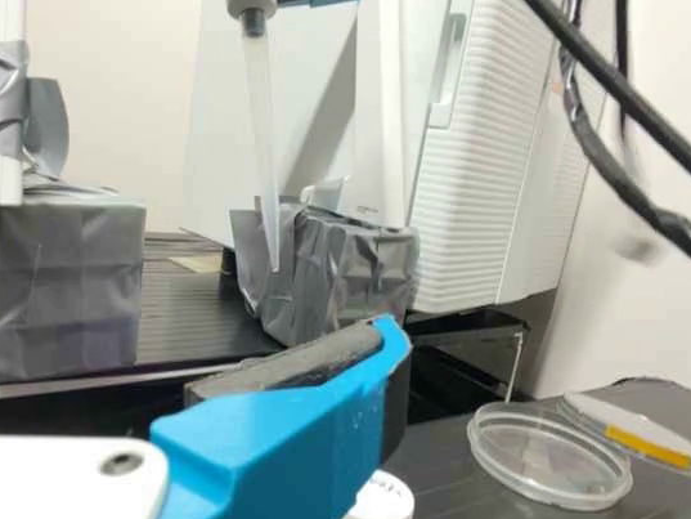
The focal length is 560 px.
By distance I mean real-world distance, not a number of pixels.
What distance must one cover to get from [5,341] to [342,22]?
1.260 ft

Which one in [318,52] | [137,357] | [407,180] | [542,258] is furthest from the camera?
[542,258]

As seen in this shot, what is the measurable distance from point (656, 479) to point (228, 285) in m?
0.46

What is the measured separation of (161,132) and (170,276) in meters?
0.57

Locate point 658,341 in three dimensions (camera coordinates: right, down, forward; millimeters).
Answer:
(355, 94, 658)

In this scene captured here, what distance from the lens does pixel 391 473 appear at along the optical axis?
31.9cm

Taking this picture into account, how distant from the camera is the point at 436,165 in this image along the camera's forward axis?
0.48 meters

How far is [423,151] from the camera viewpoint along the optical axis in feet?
1.61

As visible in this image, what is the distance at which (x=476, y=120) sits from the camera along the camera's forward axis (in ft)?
1.57

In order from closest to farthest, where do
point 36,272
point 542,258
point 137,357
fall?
point 36,272, point 137,357, point 542,258

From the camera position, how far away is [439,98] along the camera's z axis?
1.586 ft

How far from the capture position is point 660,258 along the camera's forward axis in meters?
0.66

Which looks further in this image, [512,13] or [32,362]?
[512,13]

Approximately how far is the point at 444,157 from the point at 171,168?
811 millimetres

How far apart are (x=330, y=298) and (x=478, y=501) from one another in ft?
0.60

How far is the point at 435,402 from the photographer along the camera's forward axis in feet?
2.65

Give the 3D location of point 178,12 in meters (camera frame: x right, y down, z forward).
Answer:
(-0.327, -0.484, 1.095)

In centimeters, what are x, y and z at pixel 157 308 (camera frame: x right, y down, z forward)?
(-17.8, 4.7, 52.9)

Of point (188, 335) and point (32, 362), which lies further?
point (188, 335)

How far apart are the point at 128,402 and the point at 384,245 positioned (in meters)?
0.23

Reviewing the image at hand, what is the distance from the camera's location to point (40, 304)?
34.1cm

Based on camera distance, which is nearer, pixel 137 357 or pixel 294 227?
pixel 137 357

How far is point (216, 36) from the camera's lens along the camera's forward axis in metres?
0.66
